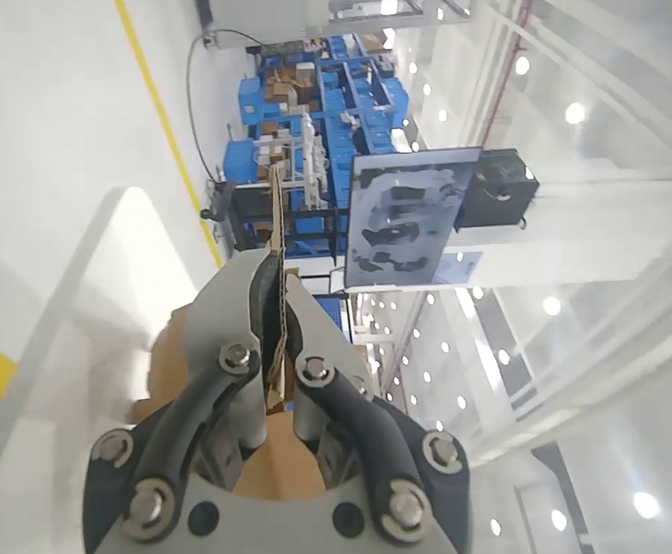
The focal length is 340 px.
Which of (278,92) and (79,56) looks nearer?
(79,56)

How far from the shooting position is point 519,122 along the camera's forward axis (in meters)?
5.737

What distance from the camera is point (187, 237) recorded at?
6.302 feet

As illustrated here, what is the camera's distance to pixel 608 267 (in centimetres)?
410.6

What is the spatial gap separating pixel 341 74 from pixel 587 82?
3.173 m

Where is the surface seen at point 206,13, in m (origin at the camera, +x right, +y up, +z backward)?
(-0.977, 2.037, -2.423)

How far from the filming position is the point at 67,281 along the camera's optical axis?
0.177 m

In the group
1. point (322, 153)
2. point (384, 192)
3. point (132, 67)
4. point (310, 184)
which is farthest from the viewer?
point (322, 153)

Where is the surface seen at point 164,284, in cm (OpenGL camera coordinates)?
(-15.6, -0.7, -29.1)

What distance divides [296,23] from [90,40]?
1.770 metres

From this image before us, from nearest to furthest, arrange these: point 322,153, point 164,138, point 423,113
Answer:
point 164,138 → point 322,153 → point 423,113

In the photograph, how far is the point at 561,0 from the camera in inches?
182.58

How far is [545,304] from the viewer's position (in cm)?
547.5

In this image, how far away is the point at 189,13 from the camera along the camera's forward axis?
2062 mm

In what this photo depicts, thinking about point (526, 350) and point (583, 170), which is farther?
point (526, 350)

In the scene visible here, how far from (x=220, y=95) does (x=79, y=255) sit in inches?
125.49

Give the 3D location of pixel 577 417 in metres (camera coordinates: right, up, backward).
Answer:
(3.283, -1.914, -4.978)

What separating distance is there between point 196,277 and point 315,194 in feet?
4.086

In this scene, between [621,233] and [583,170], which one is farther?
[583,170]

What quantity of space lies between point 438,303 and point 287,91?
4859 millimetres

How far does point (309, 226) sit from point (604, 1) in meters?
4.530

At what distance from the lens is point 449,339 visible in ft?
22.994

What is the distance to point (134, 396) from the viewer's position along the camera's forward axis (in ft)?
0.711
